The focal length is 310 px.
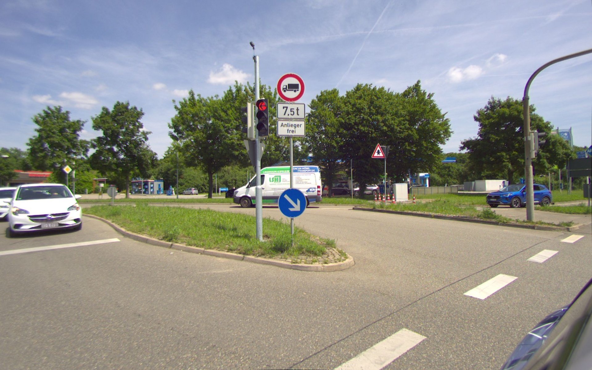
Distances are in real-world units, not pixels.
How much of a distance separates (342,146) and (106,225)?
24.9 m

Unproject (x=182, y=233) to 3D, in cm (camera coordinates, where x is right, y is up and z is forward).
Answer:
(-265, -121, 740)

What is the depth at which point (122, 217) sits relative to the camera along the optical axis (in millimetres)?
11031

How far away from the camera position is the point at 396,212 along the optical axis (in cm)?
1439

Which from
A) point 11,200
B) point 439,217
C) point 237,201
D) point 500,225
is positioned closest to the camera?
point 11,200

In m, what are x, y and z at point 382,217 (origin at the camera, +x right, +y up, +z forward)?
(3.84, -1.46, 13.01)

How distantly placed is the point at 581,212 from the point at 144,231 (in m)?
18.9

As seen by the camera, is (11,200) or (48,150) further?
(48,150)

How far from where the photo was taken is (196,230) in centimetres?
782

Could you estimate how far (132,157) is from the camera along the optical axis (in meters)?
37.9

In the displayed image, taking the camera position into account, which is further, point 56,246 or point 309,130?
point 309,130

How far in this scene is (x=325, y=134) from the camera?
32007 millimetres

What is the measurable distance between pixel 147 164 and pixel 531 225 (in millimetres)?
36832

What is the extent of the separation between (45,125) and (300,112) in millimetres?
43536

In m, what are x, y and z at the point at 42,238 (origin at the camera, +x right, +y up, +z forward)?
(-6.65, -1.47, 8.17)

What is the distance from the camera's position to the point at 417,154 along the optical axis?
1249 inches

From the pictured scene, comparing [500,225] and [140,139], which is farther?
[140,139]

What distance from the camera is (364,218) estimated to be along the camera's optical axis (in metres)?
12.6

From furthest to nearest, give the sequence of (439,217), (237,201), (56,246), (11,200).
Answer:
(237,201)
(439,217)
(11,200)
(56,246)

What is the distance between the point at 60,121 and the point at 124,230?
39.6m

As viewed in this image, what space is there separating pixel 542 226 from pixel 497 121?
32804 mm

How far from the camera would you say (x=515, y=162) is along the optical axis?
38593mm

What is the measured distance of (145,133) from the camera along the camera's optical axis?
121 feet
